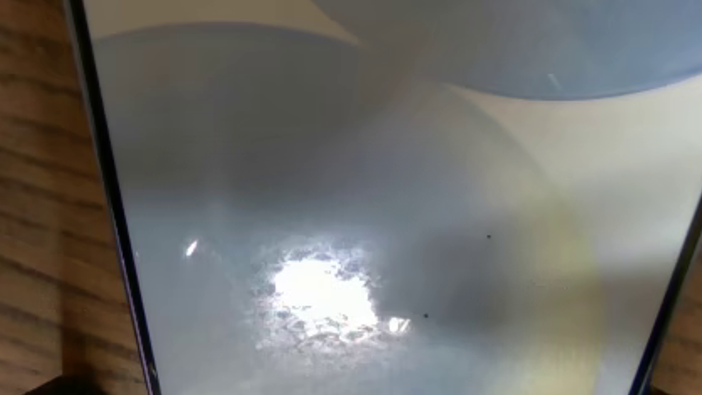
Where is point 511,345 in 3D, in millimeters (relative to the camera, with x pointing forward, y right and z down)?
(77, 23, 21)

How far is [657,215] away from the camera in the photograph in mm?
70

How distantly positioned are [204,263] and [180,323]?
0.01 meters

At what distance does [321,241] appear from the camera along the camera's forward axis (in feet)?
0.23

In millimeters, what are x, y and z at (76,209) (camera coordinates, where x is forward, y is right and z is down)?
(78, -39, 2)

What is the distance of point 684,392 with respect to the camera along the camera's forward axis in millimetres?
91

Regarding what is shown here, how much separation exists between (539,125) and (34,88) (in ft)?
0.21

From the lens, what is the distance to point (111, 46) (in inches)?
2.45

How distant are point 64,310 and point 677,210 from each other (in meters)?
0.09

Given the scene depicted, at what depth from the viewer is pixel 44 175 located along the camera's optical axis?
0.08m

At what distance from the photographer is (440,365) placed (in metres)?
0.08

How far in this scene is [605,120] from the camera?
6.3 centimetres

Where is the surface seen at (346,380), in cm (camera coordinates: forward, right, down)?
(8.1, -0.1, 2.7)

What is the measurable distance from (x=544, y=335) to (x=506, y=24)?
1.73 inches

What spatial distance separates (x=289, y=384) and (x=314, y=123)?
1.62 inches

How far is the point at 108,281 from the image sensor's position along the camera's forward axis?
0.276 ft

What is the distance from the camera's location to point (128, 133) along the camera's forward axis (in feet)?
0.22

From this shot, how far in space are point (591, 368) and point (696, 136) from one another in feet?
0.12
